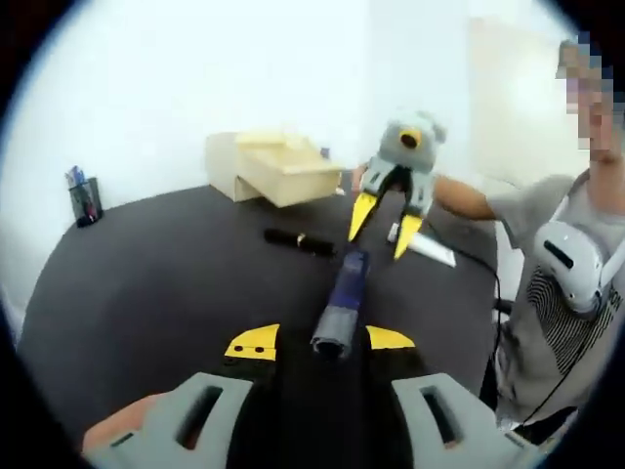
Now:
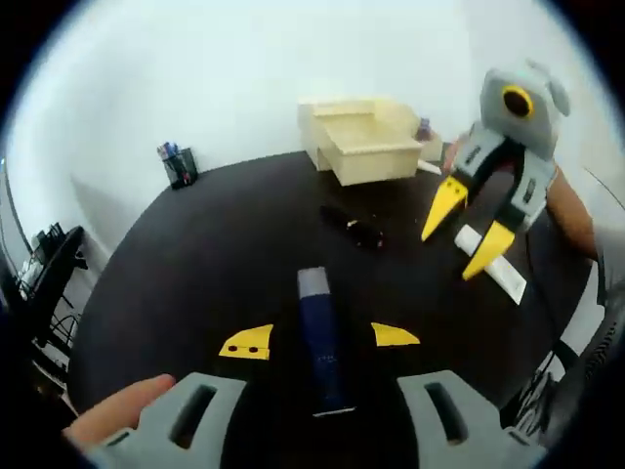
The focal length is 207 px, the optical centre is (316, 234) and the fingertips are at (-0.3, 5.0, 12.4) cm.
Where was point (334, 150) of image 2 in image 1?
[270, 174]
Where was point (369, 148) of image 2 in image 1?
[305, 168]
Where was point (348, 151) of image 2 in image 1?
[288, 172]
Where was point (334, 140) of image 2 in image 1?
[267, 163]
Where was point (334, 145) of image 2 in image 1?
[270, 168]
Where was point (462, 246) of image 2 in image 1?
[393, 238]
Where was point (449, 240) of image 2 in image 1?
[379, 238]
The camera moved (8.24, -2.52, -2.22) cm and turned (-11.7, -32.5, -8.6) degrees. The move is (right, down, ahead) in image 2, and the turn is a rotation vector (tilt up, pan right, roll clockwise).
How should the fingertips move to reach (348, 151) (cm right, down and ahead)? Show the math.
Same point in image 1: (288, 172)
Lens distortion: small
Without the rotation = (288, 172) rotated by (11.7, 32.5, 8.6) degrees = (431, 117)
Parallax in x = 431 - 348 = 83 px
Pixels from centre = 431 - 316 = 115 px
Depth = (focal length · move right - pixels from centre · move ahead) / parallax = (207 · 8.24 - 115 · (-2.22)) / 83 = (1705.68 - (-255.3)) / 83 = 1960.98 / 83 = 23.6 cm
Right of the camera ≈ 3.9 cm
Down from the camera ≈ -10.1 cm
Offset = (right, down, depth) - fingertips = (3.9, -10.1, 23.6) - (-0.3, 5.0, 12.4) = (4.2, -15.1, 11.2) cm
If I closed now, would that point be between the fingertips? no
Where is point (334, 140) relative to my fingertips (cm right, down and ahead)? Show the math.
Same point in image 1: (267, 163)
Lens distortion: small
Without the rotation = (267, 163) rotated by (11.7, 32.5, 8.6) degrees = (406, 108)
Parallax in x = 406 - 334 = 72 px
Pixels from centre = 406 - 316 = 90 px
Depth = (focal length · move right - pixels from centre · move ahead) / parallax = (207 · 8.24 - 90 · (-2.22)) / 72 = (1705.68 - (-199.8)) / 72 = 1905.48 / 72 = 26.5 cm
Right of the camera ≈ 2.5 cm
Down from the camera ≈ -13.1 cm
Offset = (right, down, depth) - fingertips = (2.5, -13.1, 26.5) - (-0.3, 5.0, 12.4) = (2.8, -18.1, 14.1) cm
If I closed now, would that point be between the fingertips? no
